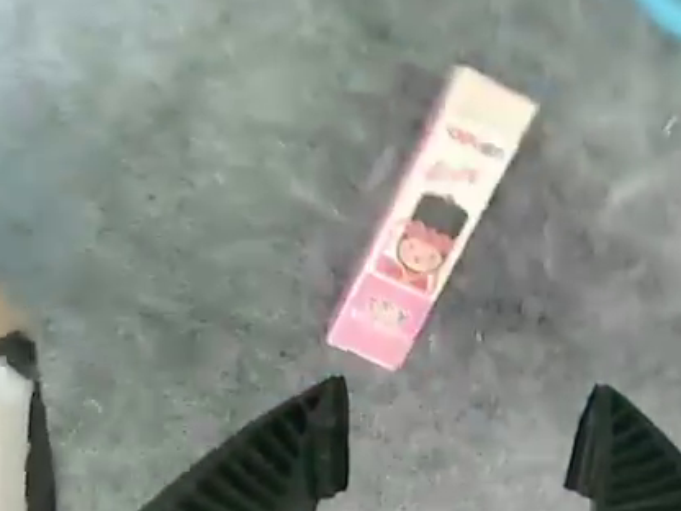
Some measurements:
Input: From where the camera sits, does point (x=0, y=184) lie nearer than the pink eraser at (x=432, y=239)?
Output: No.
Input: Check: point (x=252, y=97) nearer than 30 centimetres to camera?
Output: Yes.
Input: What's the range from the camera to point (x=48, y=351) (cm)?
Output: 17.5
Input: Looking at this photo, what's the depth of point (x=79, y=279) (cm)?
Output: 17.0
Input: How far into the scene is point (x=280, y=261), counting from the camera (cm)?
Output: 16.2
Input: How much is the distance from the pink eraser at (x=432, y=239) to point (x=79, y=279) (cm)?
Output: 8.1
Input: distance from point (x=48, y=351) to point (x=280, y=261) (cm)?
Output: 5.9
